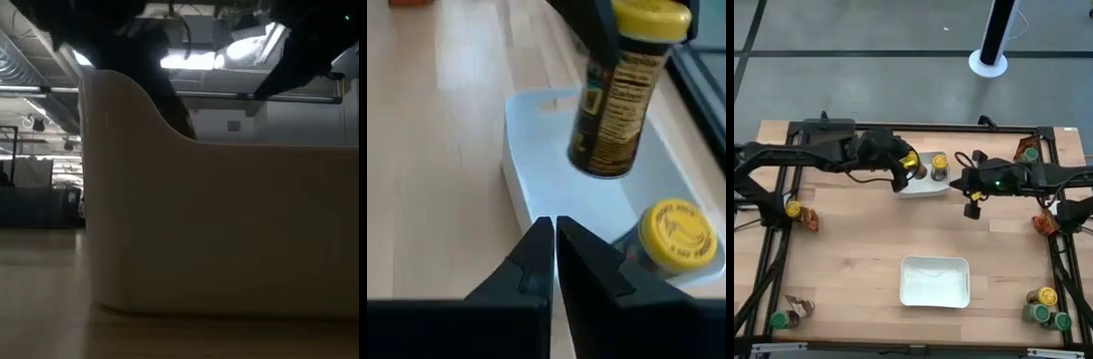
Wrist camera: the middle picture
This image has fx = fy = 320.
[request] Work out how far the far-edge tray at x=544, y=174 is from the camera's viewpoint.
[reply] Approximately 34.6 centimetres
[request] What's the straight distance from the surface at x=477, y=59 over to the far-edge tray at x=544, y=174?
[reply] Approximately 19.1 centimetres
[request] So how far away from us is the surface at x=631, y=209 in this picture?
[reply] Approximately 35.0 centimetres
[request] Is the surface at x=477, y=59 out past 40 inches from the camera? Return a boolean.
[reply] False
